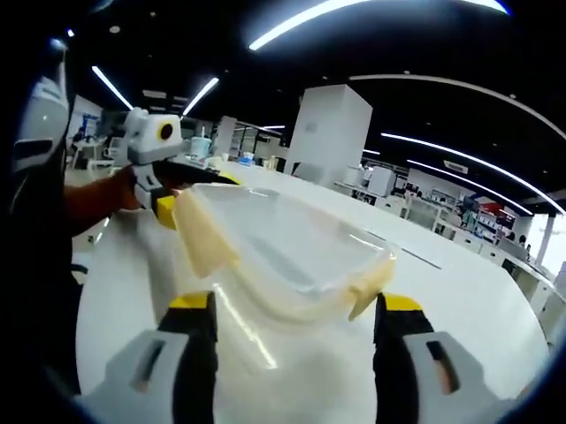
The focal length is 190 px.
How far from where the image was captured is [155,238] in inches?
7.83

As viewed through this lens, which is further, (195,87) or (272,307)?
(195,87)

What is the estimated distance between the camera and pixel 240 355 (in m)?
0.098

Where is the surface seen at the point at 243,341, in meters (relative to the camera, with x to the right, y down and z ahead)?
(-0.036, 0.094, 0.111)

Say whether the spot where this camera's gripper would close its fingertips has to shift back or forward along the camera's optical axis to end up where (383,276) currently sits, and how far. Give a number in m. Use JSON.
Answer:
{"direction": "back", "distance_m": 0.026}

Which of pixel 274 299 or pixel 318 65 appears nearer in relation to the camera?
pixel 274 299

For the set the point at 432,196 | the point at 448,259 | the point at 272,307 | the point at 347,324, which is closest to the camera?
the point at 272,307

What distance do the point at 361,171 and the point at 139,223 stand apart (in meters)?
2.964

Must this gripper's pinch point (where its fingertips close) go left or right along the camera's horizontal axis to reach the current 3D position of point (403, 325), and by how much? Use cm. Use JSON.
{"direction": "right", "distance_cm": 4.0}

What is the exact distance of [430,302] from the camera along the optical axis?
0.643 ft

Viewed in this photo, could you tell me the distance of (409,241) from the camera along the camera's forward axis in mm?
496

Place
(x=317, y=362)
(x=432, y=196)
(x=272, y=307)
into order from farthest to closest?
(x=432, y=196) → (x=317, y=362) → (x=272, y=307)

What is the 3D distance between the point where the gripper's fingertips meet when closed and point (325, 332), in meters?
0.051

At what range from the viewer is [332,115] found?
293.1 centimetres

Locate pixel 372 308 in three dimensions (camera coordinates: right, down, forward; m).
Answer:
(0.091, 0.107, 0.178)

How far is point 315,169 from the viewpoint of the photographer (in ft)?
10.449

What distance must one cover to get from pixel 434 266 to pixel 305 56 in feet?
11.208

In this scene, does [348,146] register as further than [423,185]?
No

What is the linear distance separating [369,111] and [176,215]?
4316 mm

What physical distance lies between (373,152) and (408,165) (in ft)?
4.429

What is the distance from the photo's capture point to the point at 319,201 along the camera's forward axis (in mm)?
741

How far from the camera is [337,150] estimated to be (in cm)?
304.4

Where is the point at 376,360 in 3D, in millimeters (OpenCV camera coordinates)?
(43, 75, 66)

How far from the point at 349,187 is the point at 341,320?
8.956ft

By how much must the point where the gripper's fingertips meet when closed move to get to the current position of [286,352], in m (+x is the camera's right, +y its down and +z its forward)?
(-0.016, 0.047, -0.017)

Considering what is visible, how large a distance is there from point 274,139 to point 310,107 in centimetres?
215.7

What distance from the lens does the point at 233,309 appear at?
14.0 centimetres
